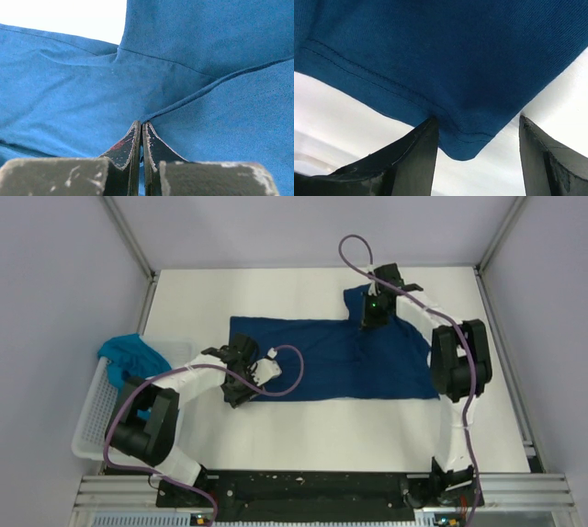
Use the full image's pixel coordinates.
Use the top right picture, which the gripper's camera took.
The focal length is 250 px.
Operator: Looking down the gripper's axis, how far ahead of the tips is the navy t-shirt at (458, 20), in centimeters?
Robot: Only counting the approach direction, the navy t-shirt at (458, 20) is forward of the fingertip plane by 1.2 cm.
